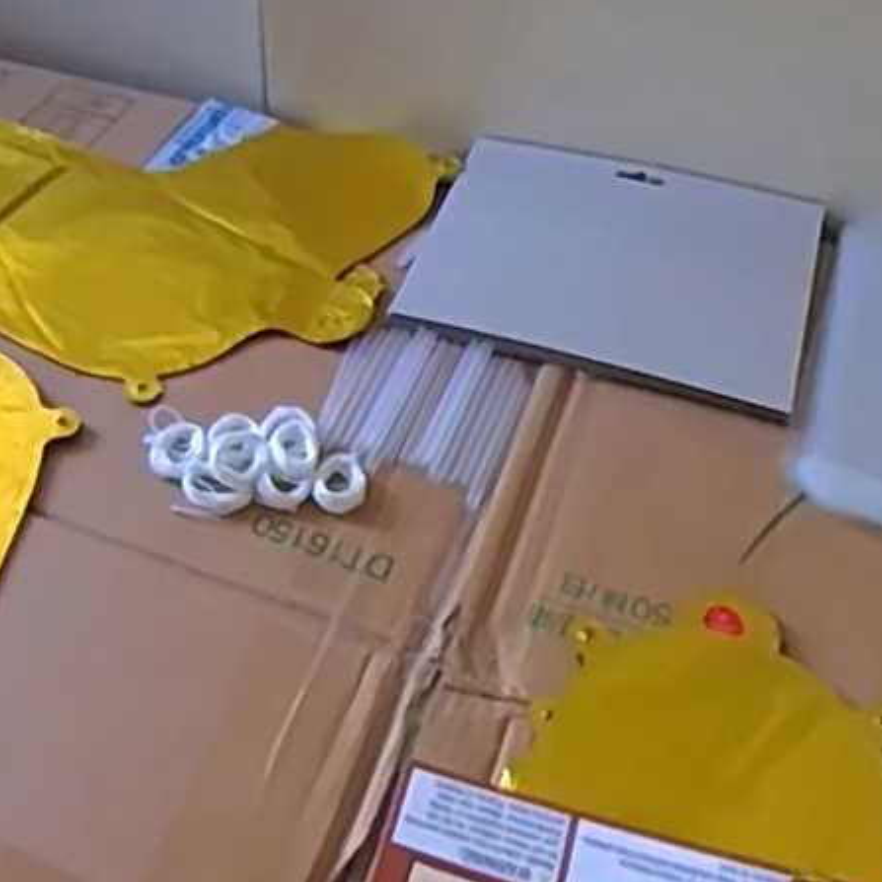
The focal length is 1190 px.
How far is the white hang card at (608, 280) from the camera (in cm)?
61.7
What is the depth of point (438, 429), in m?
0.551
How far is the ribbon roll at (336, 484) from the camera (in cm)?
52.0
